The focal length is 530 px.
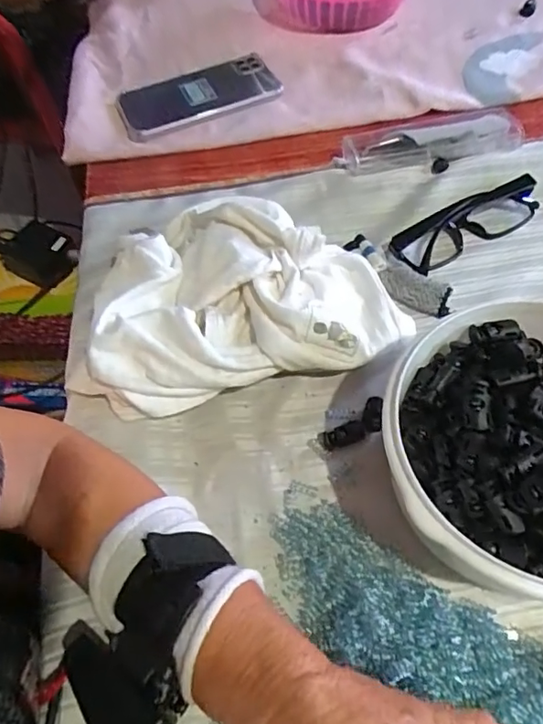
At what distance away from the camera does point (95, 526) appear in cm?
26.9

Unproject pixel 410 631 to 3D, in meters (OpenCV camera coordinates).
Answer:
(0.072, 0.138, 0.274)

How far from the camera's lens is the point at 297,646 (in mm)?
214

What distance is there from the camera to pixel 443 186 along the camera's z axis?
459 millimetres

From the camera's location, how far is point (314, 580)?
30.5 centimetres

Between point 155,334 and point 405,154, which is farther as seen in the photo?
point 405,154

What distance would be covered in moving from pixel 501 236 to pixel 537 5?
1.337ft

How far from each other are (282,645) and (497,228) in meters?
0.380

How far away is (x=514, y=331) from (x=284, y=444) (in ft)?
0.522

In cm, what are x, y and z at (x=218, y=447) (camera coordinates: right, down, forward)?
(-3.6, 5.7, 35.7)

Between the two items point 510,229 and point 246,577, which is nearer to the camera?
point 246,577

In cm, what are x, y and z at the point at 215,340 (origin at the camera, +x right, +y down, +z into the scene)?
(-3.7, -1.4, 34.7)

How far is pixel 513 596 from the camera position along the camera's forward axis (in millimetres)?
298

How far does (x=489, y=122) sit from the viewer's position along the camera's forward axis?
489 mm

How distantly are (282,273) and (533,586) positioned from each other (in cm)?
23.7

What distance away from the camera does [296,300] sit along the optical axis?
1.246 ft

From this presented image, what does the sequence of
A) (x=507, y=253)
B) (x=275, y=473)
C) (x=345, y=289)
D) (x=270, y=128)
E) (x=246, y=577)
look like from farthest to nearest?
(x=270, y=128), (x=507, y=253), (x=345, y=289), (x=275, y=473), (x=246, y=577)

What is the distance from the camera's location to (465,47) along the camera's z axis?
647 mm

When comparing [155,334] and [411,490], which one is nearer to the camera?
[411,490]

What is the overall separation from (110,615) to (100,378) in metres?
0.147

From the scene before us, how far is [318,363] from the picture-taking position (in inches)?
13.95

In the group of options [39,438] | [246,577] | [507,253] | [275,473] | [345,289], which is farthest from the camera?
[507,253]

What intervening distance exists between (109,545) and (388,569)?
6.15 inches
